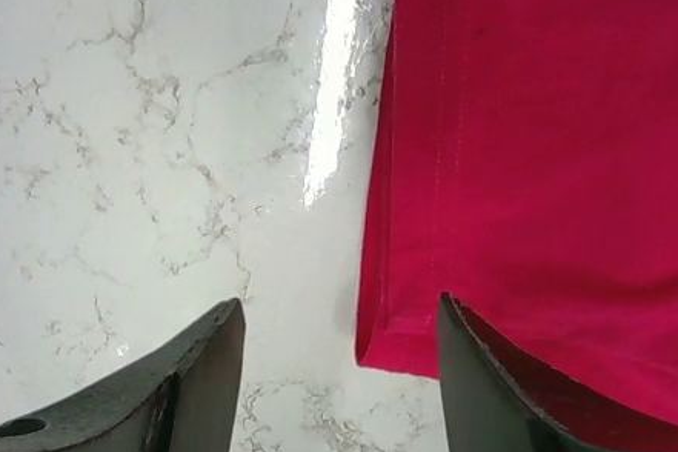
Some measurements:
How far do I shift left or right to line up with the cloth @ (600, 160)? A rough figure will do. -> My estimate is 0.08 m to the right.
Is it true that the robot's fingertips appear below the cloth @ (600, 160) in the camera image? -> Yes.
